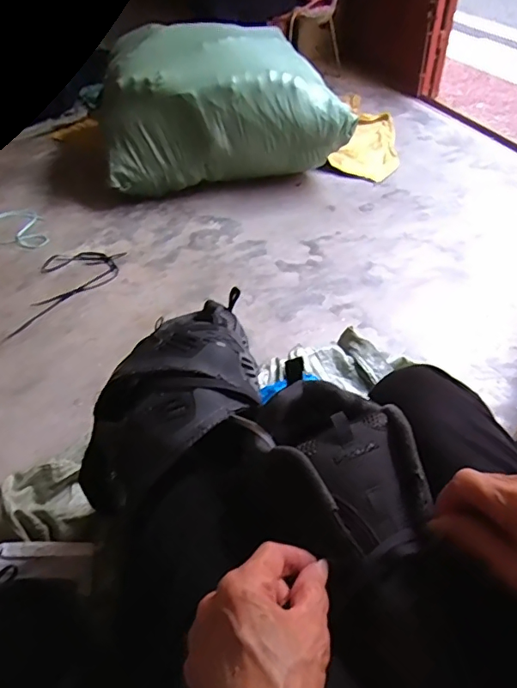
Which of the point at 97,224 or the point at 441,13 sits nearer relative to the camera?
the point at 97,224

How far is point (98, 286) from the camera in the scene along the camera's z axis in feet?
4.377

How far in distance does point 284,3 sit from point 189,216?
115.8 cm

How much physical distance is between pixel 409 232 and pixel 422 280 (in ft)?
0.834

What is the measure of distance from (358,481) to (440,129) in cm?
200.8

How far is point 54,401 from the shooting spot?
3.694ft

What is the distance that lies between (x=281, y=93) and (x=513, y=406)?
3.432 feet

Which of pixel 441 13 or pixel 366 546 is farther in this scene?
pixel 441 13

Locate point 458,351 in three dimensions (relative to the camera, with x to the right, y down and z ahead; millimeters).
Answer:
(441, 16, 1126)

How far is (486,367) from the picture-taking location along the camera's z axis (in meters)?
1.094

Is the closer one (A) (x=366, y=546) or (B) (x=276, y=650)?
(B) (x=276, y=650)

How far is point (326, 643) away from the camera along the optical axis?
27.4 centimetres

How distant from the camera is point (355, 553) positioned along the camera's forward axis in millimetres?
336

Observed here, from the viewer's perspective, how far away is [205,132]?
1495 millimetres

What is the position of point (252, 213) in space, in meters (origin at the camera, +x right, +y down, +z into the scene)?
(-0.017, -0.404, 1.571)

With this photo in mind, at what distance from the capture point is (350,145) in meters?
1.867

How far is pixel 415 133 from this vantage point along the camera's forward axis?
1.985m

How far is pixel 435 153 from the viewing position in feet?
6.203

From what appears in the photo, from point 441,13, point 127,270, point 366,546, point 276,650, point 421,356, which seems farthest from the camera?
point 441,13

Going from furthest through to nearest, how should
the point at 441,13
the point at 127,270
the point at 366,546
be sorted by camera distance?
the point at 441,13 > the point at 127,270 > the point at 366,546

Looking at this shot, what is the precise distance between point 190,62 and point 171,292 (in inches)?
27.09

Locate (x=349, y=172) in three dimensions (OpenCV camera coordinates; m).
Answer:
(0.317, -0.597, 1.768)

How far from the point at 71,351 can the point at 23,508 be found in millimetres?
487
